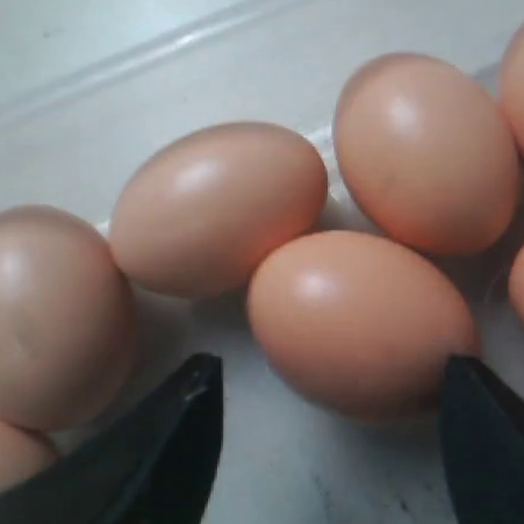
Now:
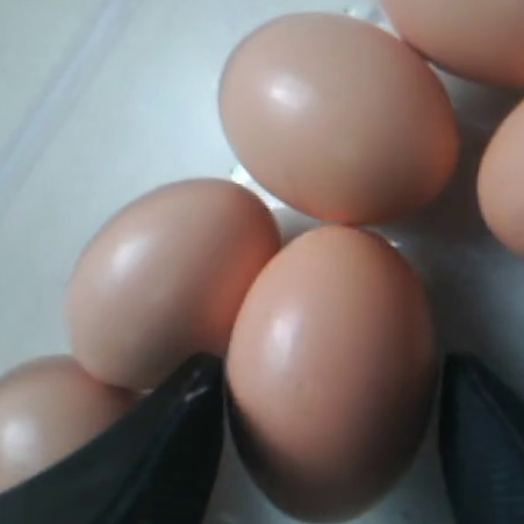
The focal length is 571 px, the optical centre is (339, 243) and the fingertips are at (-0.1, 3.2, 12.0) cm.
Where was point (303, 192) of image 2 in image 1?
[385, 198]
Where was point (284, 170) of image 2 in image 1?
[386, 173]
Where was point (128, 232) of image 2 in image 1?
[204, 156]
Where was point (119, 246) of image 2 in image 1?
[191, 164]
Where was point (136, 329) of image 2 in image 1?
[175, 239]
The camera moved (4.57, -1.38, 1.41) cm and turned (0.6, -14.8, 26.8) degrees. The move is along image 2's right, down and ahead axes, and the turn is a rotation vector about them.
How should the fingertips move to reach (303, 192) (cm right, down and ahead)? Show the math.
In image 1: (385, 198)
Lens distortion: small
Without the rotation = (385, 198) rotated by (-0.6, 14.8, -26.8) degrees = (508, 150)
Disparity in x = 508 − 303 = 205 px
Pixels from centre = 508 − 339 = 169 px
Depth = (focal length × move right − pixels from centre × move ahead) ÷ disparity = (571 × 4.57 − 169 × 1.41) ÷ 205 = (2609.47 − 238.29) ÷ 205 = 2371.18 ÷ 205 = 11.6 cm
Right of the camera = (x − centre x) × depth ÷ focal length = (303 − 339) × 11.6 ÷ 571 = -0.7 cm
Down from the camera = (y − centre y) × depth ÷ focal length = (192 − 243) × 11.6 ÷ 571 = -1.0 cm
From the fingertips = (right, down, depth) − fingertips = (-0.7, -1.0, 11.6) − (-0.1, 3.2, 12.0) = (-0.6, -4.2, -0.4) cm
Is that point where the fingertips would close? no
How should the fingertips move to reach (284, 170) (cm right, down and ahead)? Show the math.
In image 1: (386, 173)
Lens distortion: small
Without the rotation = (386, 173) rotated by (-0.6, 14.8, -26.8) degrees = (497, 126)
Disparity in x = 497 − 284 = 213 px
Pixels from centre = 497 − 339 = 158 px
Depth = (focal length × move right − pixels from centre × move ahead) ÷ disparity = (571 × 4.57 − 158 × 1.41) ÷ 213 = (2609.47 − 222.78) ÷ 213 = 2386.69 ÷ 213 = 11.2 cm
Right of the camera = (x − centre x) × depth ÷ focal length = (284 − 339) × 11.2 ÷ 571 = -1.1 cm
Down from the camera = (y − centre y) × depth ÷ focal length = (170 − 243) × 11.2 ÷ 571 = -1.4 cm
From the fingertips = (right, down, depth) − fingertips = (-1.1, -1.4, 11.2) − (-0.1, 3.2, 12.0) = (-1.0, -4.6, -0.8) cm
Is that point where the fingertips would close? no
